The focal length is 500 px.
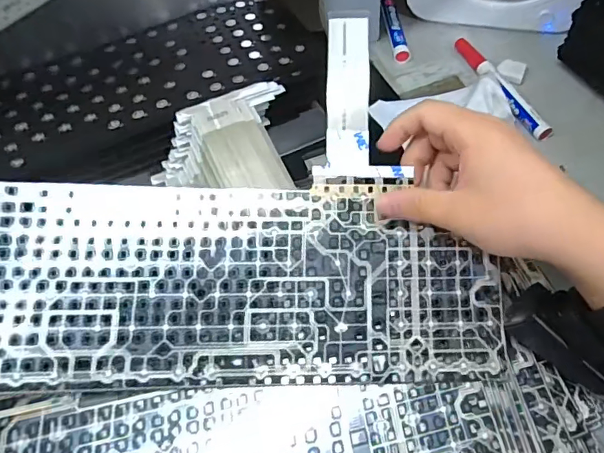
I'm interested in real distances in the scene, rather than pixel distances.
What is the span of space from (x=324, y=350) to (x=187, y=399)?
0.273 ft

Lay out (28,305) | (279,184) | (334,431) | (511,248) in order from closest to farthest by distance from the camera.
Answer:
(511,248), (334,431), (28,305), (279,184)

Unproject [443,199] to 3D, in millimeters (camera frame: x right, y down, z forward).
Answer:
(84, -16, 281)

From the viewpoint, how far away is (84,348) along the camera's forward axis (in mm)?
319

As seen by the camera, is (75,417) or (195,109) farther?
(195,109)

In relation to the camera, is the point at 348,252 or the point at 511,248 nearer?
the point at 511,248

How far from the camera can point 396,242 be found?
1.046ft

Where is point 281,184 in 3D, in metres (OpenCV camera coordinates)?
(-0.012, -0.032, 0.364)

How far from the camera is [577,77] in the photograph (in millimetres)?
436

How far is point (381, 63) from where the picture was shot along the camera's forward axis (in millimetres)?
481

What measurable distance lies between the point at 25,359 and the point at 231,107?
208 mm

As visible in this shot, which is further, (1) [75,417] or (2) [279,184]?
(2) [279,184]

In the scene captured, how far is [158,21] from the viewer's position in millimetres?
483

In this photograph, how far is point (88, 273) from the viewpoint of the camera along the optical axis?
1.073ft

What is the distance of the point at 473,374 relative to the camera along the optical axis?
299 mm

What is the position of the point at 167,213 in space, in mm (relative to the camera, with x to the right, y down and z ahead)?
(-81, -10, 331)

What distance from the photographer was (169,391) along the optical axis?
31.5cm

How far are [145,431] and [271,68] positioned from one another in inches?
10.84

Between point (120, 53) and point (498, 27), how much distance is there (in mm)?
374

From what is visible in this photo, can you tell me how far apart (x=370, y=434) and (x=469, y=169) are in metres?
0.16

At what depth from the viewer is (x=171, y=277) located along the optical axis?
325 millimetres

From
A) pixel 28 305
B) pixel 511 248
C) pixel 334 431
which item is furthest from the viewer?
pixel 28 305

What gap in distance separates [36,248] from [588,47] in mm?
467
